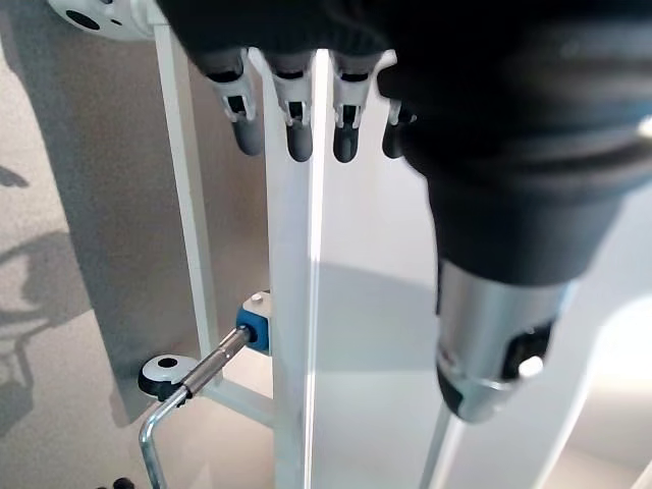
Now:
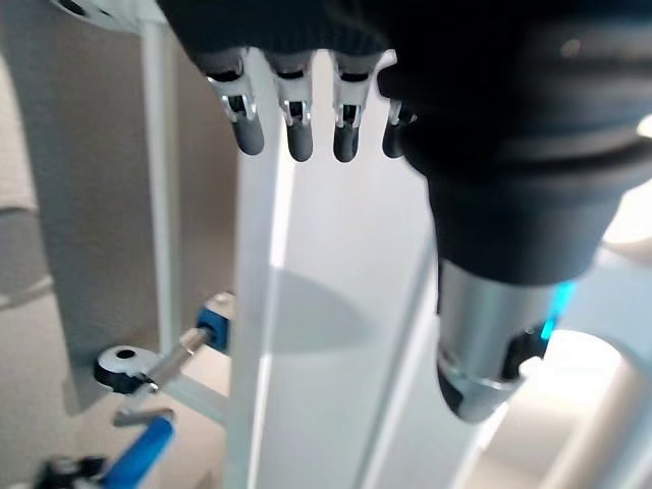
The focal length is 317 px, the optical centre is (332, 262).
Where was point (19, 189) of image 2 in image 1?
[49, 209]
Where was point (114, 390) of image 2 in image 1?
[159, 399]
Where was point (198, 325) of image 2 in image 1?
[237, 327]
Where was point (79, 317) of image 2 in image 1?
[120, 330]
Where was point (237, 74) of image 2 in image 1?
on the gripper
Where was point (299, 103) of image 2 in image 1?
on the gripper
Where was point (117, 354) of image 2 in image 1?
[159, 363]
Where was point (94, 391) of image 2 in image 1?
[142, 401]
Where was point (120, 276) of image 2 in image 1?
[155, 287]
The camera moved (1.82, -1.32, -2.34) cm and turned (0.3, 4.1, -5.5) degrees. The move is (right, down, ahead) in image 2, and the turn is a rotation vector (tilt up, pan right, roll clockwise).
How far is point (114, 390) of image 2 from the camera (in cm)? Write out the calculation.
In image 1: (159, 399)
Lens distortion: small
With the camera's turn undone = (159, 399) rotated by (-0.3, -4.1, 5.5) degrees = (115, 388)
Disparity in y = 388 - 390 = -2 px, too small to triangulate
Estimated depth ~ 68.8 cm
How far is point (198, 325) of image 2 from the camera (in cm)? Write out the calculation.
In image 1: (237, 327)
Lens distortion: small
With the camera's turn undone = (237, 327) rotated by (-0.3, -4.1, 5.5) degrees = (206, 320)
Disparity in x = 206 - 198 = 8 px, too small to triangulate
Estimated depth ~ 41.9 cm
